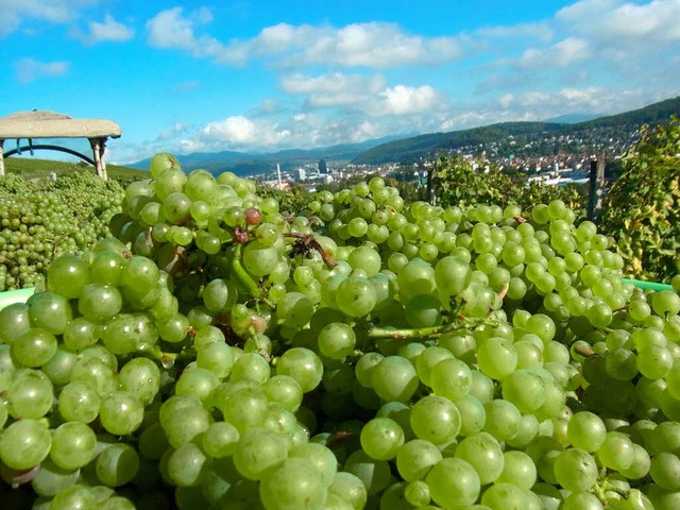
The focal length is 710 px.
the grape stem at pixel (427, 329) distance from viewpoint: 26.2 cm.
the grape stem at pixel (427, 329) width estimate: 0.4 cm.
